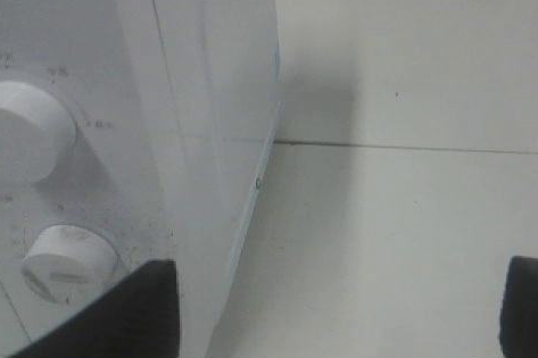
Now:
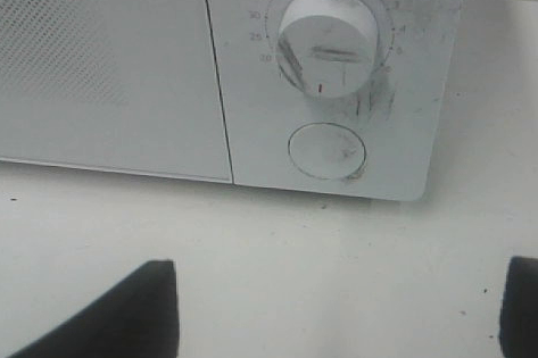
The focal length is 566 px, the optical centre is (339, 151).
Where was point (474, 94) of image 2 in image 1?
[295, 247]
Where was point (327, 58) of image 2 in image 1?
[64, 280]
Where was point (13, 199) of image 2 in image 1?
out of view
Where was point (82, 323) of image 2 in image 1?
on the gripper
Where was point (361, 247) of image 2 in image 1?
out of view
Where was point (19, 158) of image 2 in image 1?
out of view
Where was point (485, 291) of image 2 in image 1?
out of view
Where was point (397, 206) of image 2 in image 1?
out of view
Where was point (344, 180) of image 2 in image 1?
hidden
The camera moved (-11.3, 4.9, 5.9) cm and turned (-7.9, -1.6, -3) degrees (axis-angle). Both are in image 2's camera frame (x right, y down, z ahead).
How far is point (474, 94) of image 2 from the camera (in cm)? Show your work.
In image 1: (295, 247)
Lens distortion: small
With the camera's turn undone = (295, 247) rotated by (7.9, 1.6, 3) degrees = (309, 166)
Parallax in x = 309 - 474 = -165 px
Pixels from centre = 309 - 339 = -30 px
Depth = (focal length * move right - pixels from centre * move ahead) / parallax = (566 * (-11.3) - (-30) * 5.9) / (-165) = (-6395.8 - (-177)) / (-165) = -6218.8 / (-165) = 37.7 cm
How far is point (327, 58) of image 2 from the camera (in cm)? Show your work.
In image 1: (64, 280)
Lens distortion: small
With the camera's turn undone = (64, 280) rotated by (7.9, 1.6, 3) degrees = (84, 185)
Parallax in x = 84 - 327 = -243 px
Pixels from centre = 84 - 339 = -255 px
Depth = (focal length * move right - pixels from centre * move ahead) / parallax = (566 * (-11.3) - (-255) * 5.9) / (-243) = (-6395.8 - (-1504.5)) / (-243) = -4891.3 / (-243) = 20.1 cm
